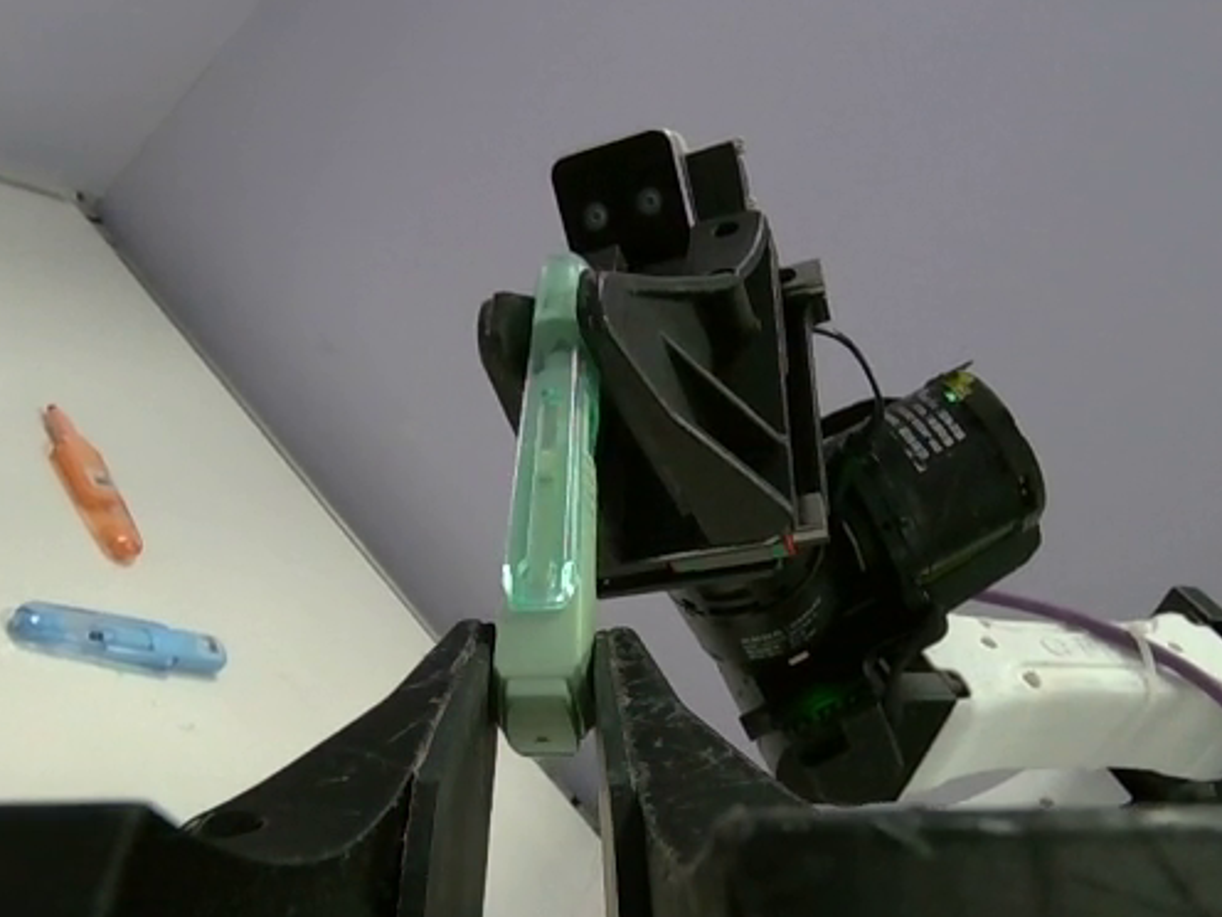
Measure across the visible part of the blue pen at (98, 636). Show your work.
Actual size ~ 11.1 cm
Edges: (8, 620), (224, 659)
Size in the image = sqrt((224 - 8)**2 + (659 - 620)**2) = 219 px
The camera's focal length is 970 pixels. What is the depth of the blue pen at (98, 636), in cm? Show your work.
Distance from the camera = focal length * actual size / size in the image = 970 * 11.1 / 219 = 49.2 cm
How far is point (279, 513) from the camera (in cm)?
71.9
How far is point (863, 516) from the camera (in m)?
0.308
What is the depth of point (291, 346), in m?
0.846
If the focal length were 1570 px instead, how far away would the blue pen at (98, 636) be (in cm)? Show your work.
Distance from the camera = focal length * actual size / size in the image = 1570 * 11.1 / 219 = 79.6 cm
